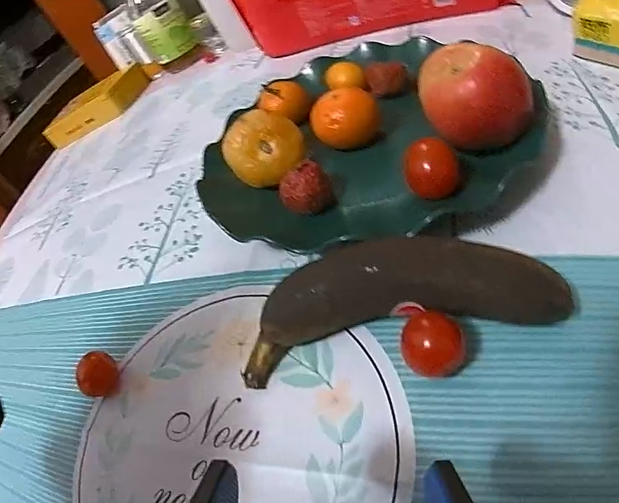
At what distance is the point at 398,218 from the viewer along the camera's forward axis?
0.227 metres

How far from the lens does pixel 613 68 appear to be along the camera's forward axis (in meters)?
0.275

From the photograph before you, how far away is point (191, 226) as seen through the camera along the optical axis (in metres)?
0.315

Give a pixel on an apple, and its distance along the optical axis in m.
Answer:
[473,85], 0.210 m

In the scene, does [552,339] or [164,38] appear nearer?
[552,339]

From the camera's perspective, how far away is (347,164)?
0.279m

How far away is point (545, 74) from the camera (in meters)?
0.292

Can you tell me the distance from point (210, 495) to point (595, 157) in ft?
0.873

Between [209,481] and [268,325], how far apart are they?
10.8 centimetres

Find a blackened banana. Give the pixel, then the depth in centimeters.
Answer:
(415, 290), 17.7 centimeters

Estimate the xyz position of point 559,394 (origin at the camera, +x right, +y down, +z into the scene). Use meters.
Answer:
(0.102, 0.053, 0.147)

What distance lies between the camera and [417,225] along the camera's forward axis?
0.664ft

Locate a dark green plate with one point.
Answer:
[362, 218]

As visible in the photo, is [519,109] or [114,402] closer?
[519,109]

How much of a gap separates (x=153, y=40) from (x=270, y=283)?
20.69 inches

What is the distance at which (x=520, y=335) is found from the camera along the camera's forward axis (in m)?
0.170

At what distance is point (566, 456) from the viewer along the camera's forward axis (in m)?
0.130

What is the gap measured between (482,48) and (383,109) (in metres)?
0.105

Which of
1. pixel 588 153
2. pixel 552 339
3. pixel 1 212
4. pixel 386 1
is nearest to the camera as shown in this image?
pixel 552 339

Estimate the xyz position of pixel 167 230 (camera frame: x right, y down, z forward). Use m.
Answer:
(-0.109, -0.020, 0.325)
